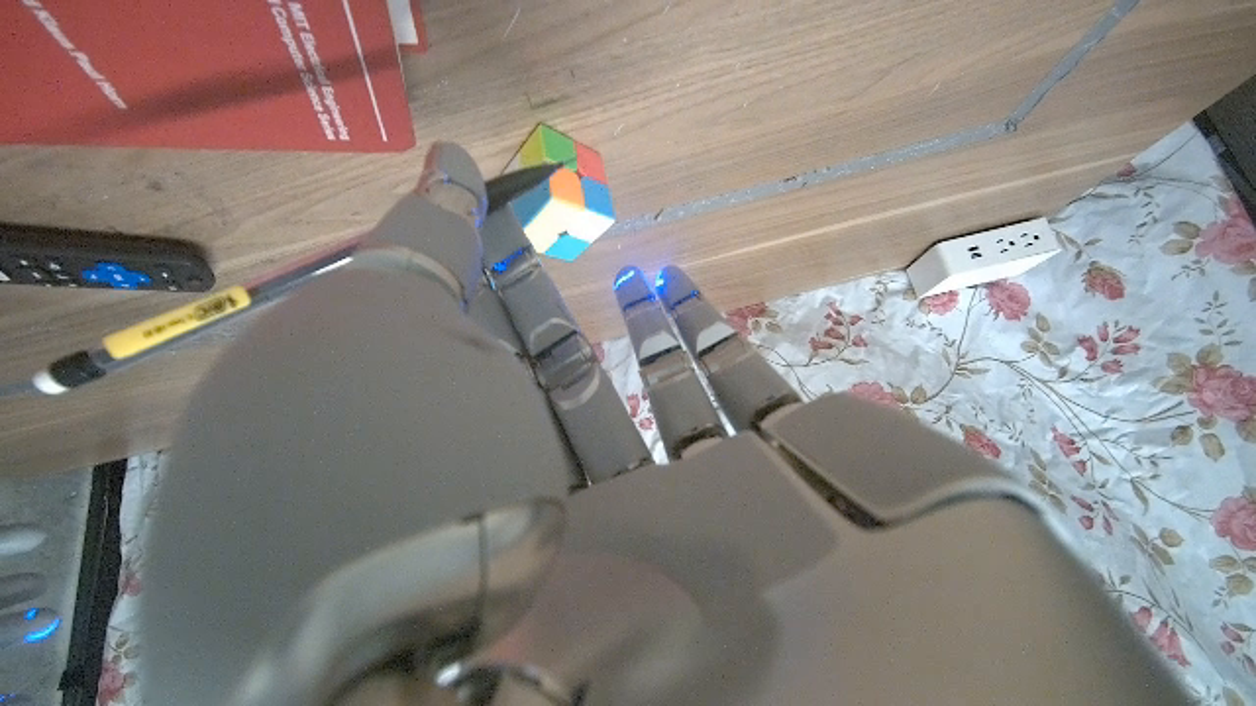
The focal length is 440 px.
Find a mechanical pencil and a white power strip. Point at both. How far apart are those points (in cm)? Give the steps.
Mechanical pencil: at (169, 328), depth ≈ 11.7 cm
White power strip: at (992, 259), depth ≈ 53.0 cm
Gap across the image ≈ 58.0 cm
Depth gap = 53.0 - 11.7 = 41.3 cm
Total distance = sqrt(gap across the image^2 + depth gap^2) = sqrt(58.0^2 + 41.3^2) = 71.2 cm
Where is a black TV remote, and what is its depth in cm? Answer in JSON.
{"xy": [99, 259], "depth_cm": 26.0}
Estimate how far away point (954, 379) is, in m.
0.547
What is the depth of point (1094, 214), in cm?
54.3
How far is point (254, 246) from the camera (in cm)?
30.2
